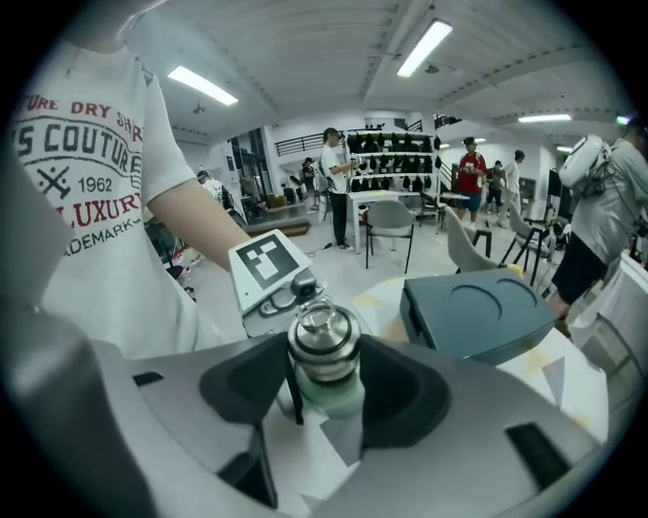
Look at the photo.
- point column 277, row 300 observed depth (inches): 6.1
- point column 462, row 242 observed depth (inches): 23.1
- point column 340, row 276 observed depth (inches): 70.5
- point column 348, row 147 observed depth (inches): 96.4
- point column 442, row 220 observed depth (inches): 109.9
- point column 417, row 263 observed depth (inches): 69.8
